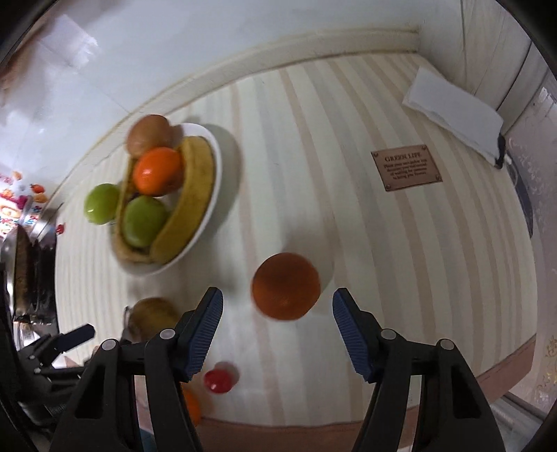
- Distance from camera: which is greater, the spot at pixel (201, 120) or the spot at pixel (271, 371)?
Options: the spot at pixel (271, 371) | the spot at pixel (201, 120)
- the spot at pixel (201, 120)
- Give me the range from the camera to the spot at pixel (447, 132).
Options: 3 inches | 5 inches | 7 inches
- 7 inches
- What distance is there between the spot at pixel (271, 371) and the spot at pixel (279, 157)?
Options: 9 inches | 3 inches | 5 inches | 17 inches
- 9 inches
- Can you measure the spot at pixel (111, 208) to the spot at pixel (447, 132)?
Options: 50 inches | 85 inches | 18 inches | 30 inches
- 18 inches
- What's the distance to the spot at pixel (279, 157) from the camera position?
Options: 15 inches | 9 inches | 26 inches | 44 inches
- 9 inches
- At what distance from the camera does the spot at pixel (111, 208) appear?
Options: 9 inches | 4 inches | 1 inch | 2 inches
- 9 inches
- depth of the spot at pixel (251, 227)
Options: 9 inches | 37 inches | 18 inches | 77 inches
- 9 inches
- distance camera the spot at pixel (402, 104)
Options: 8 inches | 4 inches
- 8 inches
